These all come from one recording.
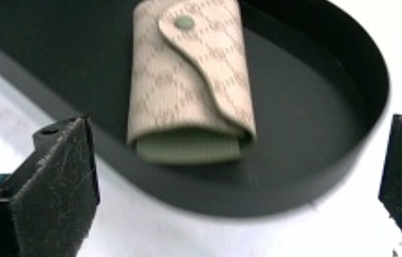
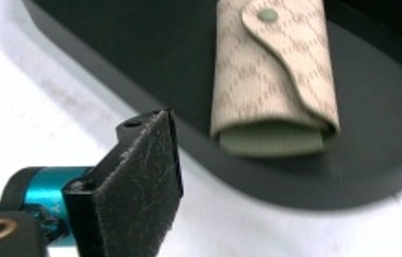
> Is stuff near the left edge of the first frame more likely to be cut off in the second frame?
no
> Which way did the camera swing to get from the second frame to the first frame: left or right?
right
